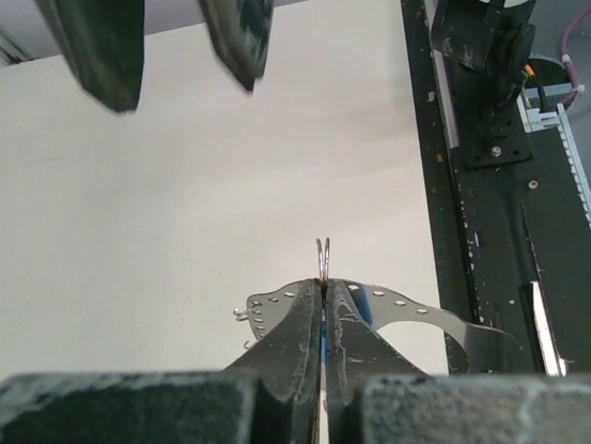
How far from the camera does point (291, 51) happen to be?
0.663m

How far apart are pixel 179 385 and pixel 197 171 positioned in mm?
591

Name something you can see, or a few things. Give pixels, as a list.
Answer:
- blue tag (366,309)

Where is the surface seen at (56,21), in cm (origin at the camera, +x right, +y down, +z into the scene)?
(-4.6, -3.8, 9.2)

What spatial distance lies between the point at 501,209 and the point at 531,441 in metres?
0.478

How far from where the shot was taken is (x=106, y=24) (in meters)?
0.097

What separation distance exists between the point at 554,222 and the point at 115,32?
17.83 inches

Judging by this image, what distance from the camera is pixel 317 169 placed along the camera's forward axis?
0.557 metres

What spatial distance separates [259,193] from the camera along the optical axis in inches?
22.24

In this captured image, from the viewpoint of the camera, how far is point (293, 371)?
76 mm

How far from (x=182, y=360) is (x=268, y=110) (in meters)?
0.334

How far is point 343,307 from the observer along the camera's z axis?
0.115 m

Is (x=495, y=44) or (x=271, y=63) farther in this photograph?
(x=271, y=63)

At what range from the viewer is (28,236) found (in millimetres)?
641

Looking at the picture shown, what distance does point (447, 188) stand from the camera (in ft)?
1.670

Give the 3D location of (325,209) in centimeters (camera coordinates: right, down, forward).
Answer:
(3.5, -1.5, 52.9)

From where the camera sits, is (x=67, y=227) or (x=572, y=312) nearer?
(x=572, y=312)

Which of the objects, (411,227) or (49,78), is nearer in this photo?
(411,227)
